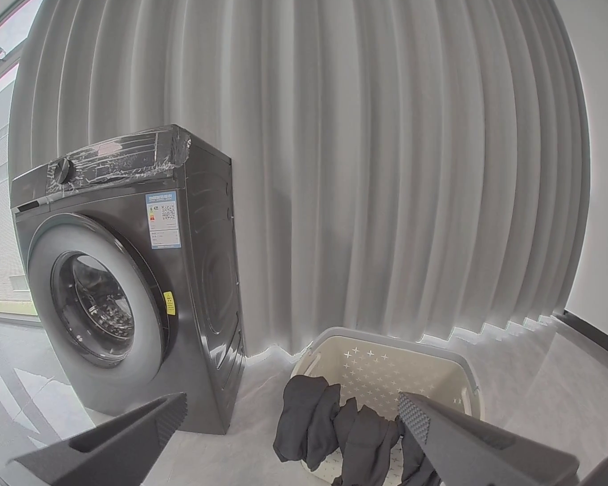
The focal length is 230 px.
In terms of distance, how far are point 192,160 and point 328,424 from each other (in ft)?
1.877

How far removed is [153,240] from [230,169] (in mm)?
435

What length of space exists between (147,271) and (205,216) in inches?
7.56

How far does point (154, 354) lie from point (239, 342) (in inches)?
17.34

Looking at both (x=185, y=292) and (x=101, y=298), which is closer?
(x=185, y=292)

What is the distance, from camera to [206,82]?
0.768m

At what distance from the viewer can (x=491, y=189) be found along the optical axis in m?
0.953

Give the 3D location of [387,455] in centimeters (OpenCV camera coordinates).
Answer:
(14.9, 35.0, 27.9)

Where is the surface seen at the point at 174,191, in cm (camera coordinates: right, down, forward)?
(-24.0, -10.4, 39.9)

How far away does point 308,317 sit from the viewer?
38.47 inches

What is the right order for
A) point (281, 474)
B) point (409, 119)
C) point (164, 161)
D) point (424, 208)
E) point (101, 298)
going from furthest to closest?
point (424, 208), point (409, 119), point (101, 298), point (281, 474), point (164, 161)

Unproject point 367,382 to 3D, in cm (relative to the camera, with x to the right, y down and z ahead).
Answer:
(18.5, 39.1, 57.1)

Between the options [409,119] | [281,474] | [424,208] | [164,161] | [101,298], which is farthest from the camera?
[424,208]

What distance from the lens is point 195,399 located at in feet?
1.604

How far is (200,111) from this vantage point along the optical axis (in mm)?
786

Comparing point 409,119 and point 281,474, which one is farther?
point 409,119

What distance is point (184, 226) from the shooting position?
421 mm

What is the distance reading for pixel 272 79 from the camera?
2.582 ft

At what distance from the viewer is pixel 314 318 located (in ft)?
3.316

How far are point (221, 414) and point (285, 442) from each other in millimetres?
302

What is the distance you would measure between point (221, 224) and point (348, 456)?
648 mm

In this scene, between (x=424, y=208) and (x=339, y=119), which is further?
(x=424, y=208)

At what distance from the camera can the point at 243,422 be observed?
23.63 inches
